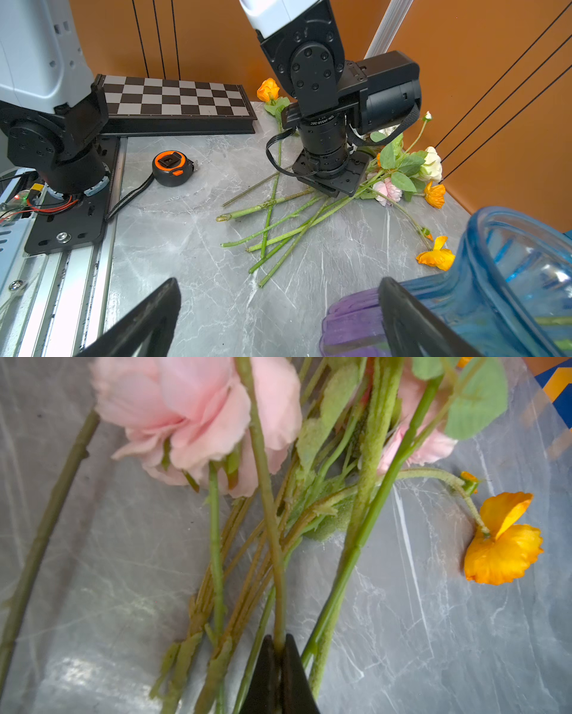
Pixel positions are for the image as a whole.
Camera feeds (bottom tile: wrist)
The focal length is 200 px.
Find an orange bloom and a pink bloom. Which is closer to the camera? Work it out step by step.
Orange bloom: at (504, 549), depth ≈ 15.6 cm
Pink bloom: at (192, 409), depth ≈ 6.1 cm
Comparison: 6.1 < 15.6
Closer to the camera: pink bloom
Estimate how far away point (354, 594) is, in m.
0.137
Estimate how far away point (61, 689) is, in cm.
8.6
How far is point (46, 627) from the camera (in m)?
0.085
